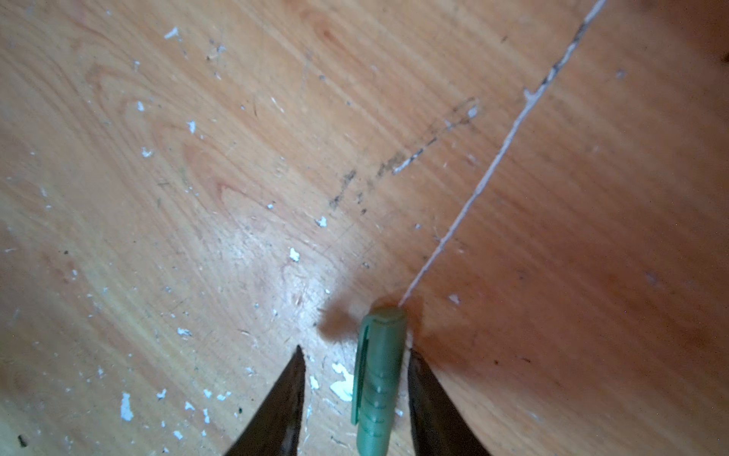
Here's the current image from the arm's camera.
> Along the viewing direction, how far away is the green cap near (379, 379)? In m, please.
0.09 m
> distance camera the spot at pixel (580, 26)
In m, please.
0.07 m
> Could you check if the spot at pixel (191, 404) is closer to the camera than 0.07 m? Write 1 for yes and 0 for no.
0
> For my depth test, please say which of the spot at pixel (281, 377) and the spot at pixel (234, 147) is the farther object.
the spot at pixel (234, 147)
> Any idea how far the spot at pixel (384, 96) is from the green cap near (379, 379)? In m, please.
0.09 m
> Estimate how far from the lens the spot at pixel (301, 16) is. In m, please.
0.09 m
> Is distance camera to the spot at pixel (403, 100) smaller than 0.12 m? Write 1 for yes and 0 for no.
1
